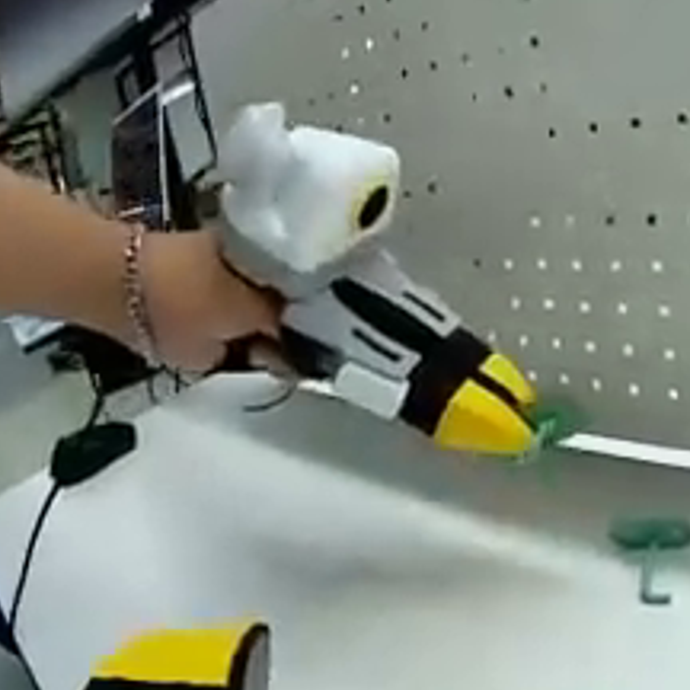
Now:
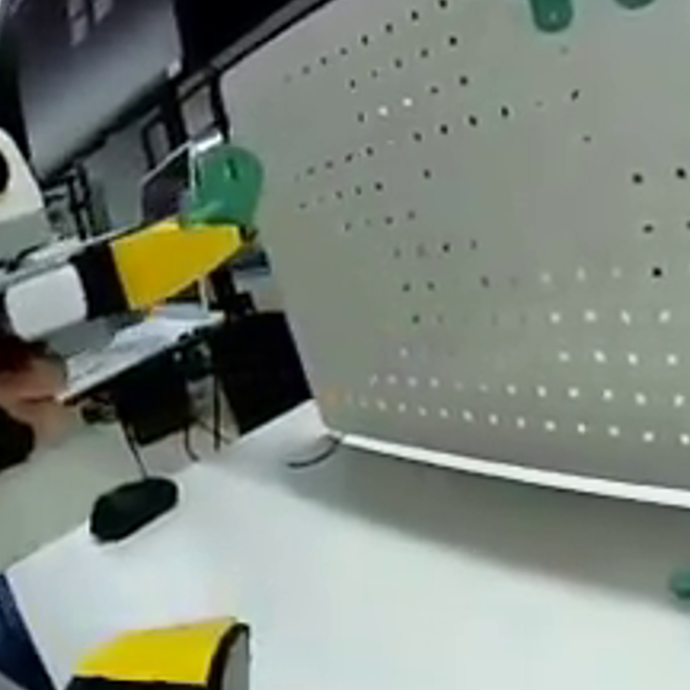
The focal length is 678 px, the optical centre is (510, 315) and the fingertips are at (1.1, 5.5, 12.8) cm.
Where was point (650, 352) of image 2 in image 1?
[601, 301]
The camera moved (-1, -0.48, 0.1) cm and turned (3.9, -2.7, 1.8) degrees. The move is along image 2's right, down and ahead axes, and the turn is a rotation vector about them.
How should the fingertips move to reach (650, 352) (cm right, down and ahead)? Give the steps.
Same point in image 1: (601, 301)
Lens distortion: too large to triangulate
Depth by eye: about 38.6 cm
Right of the camera: about 8.1 cm
Down from the camera: about 2.2 cm
Offset = (right, down, depth) - fingertips = (8.1, 2.2, 38.6) - (1.1, 5.5, 12.8) = (7.0, -3.3, 25.8) cm
Between the fingers? no
